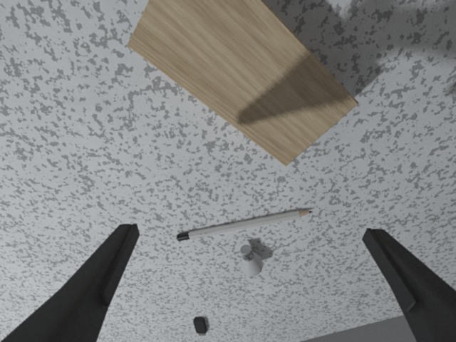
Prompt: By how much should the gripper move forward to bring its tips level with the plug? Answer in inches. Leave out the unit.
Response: 3.8

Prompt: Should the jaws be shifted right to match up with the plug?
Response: no

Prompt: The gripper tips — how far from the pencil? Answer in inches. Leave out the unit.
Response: 5.0

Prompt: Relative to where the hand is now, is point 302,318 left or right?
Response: right

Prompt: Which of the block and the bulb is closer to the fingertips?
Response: block

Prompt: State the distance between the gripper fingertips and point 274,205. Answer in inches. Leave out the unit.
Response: 4.8

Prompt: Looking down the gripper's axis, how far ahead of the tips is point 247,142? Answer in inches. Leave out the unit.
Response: 3.7

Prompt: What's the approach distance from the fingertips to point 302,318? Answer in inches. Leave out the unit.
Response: 4.2

